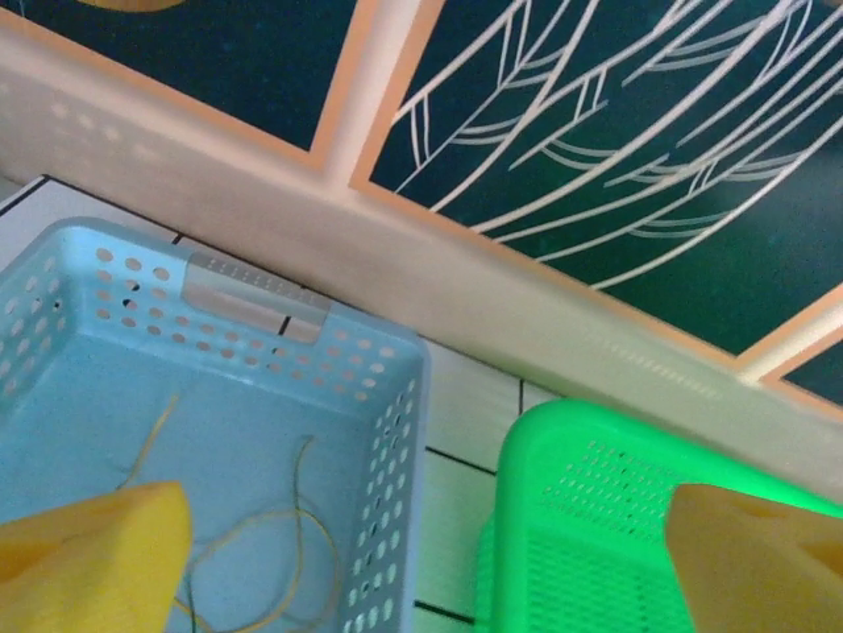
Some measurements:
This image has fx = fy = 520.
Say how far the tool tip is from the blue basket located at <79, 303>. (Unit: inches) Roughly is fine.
The blue basket located at <79, 303> is located 11 in from the end effector's fingertips.
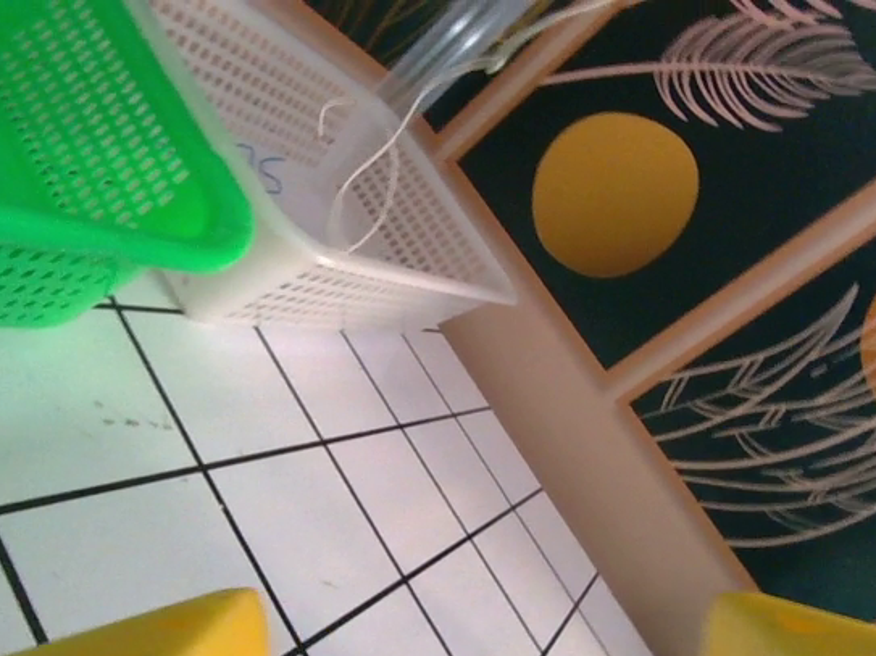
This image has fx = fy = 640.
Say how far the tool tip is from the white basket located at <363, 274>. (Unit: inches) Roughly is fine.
The white basket located at <363, 274> is located 11 in from the end effector's fingertips.
